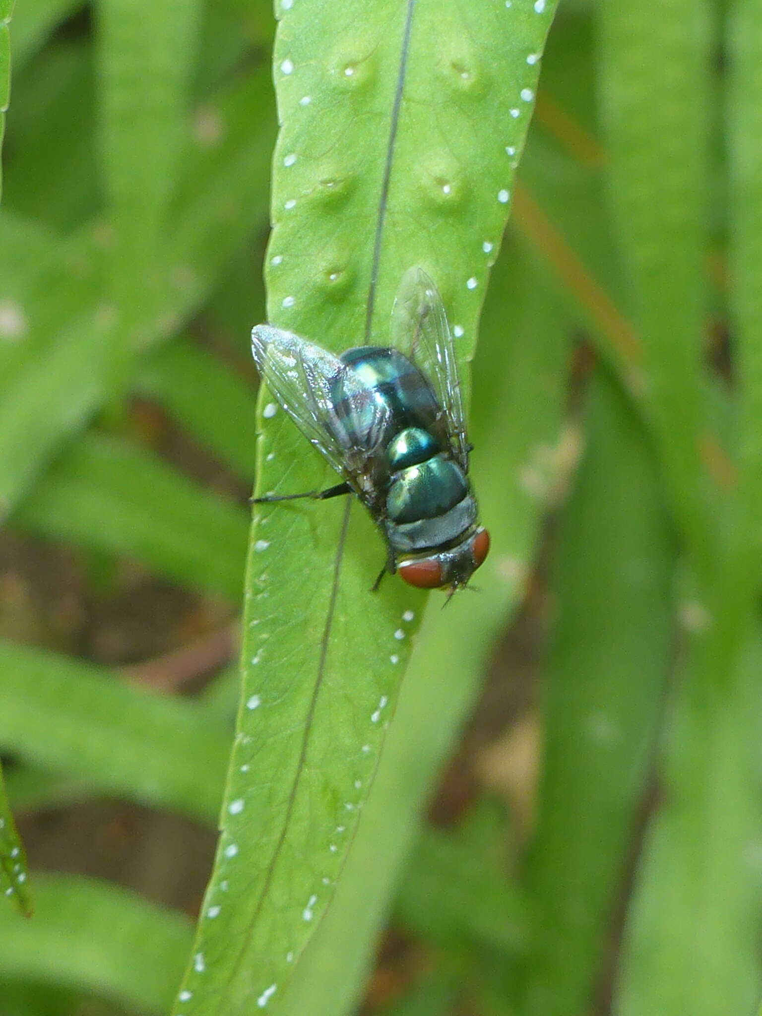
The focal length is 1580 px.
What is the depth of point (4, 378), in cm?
7.6
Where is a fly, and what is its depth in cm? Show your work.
Position in the image: (388, 433)
Endpoints: (354, 348), (455, 588)
Span in the image = sqrt((455 - 354)^2 + (588 - 348)^2) = 260 px
True span: about 1.0 cm
Depth = focal length * true span / span in the image = 1580 * 1.0 / 260 = 6.1 cm
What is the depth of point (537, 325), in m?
0.09
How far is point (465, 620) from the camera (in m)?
0.07
